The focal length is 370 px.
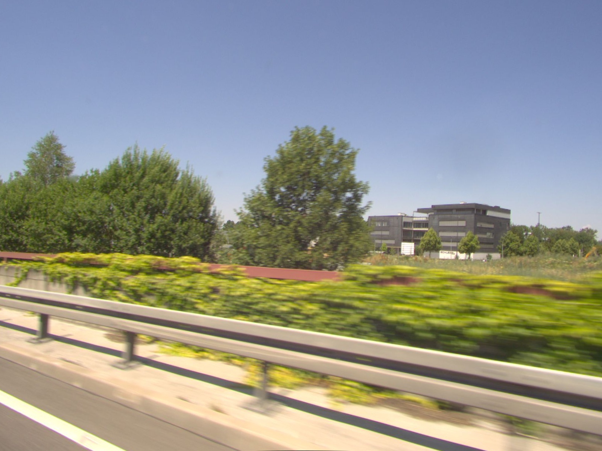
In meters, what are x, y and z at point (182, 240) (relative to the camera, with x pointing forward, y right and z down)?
(18.46, -5.92, 0.72)

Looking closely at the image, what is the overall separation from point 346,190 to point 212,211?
9.56 m

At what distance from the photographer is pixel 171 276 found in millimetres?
5497

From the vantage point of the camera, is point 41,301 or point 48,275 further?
point 48,275

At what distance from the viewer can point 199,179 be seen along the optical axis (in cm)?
2150

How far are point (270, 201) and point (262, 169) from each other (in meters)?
2.48

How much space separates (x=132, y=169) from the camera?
1954 centimetres

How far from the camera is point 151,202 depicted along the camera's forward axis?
60.2 feet

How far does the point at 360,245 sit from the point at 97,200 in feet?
45.1

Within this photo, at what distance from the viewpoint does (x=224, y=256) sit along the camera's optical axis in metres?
17.8

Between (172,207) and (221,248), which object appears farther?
(221,248)

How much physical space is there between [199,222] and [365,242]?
32.7ft

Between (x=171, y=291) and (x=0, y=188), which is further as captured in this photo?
(x=0, y=188)

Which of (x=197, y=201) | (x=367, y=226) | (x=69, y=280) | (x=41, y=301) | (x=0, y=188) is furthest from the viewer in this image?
(x=0, y=188)

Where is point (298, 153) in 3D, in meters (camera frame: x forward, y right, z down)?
(15.54, -0.10, -2.91)

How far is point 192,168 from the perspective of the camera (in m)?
21.3

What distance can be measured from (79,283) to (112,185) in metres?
14.2

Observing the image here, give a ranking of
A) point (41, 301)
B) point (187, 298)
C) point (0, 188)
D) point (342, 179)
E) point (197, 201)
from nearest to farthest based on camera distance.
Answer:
1. point (187, 298)
2. point (41, 301)
3. point (342, 179)
4. point (197, 201)
5. point (0, 188)

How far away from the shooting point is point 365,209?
1627 centimetres

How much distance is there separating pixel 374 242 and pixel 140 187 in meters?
12.1

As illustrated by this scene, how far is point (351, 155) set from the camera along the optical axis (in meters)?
15.9

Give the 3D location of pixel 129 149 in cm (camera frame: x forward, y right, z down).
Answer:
(1953, -902, -386)

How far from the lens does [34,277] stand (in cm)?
725
